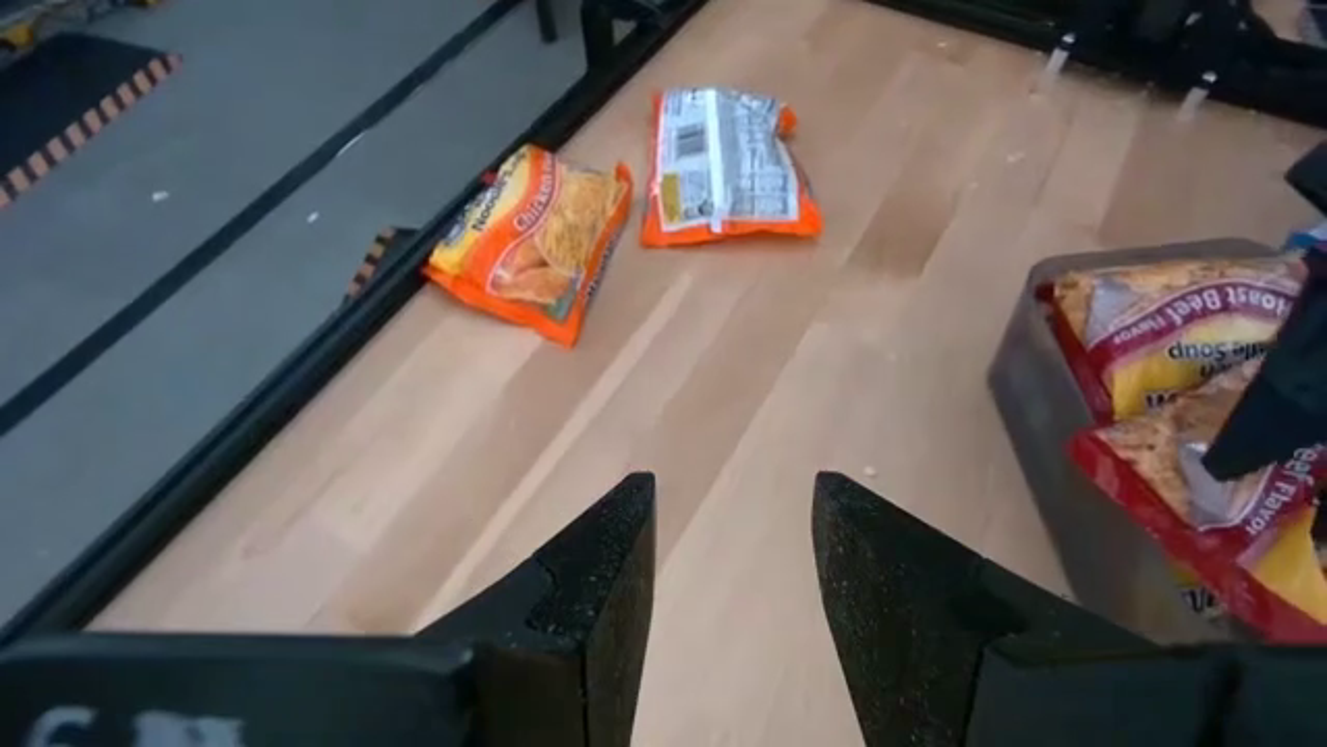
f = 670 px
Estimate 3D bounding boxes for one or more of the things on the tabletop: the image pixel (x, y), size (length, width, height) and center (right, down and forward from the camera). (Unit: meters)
orange noodle packet: [531, 250], [0.133, 0.103, 0.047], [-0.087, -0.096, 0.450] m
orange noodle packet: [722, 167], [0.130, 0.118, 0.035], [0.047, -0.152, 0.488] m

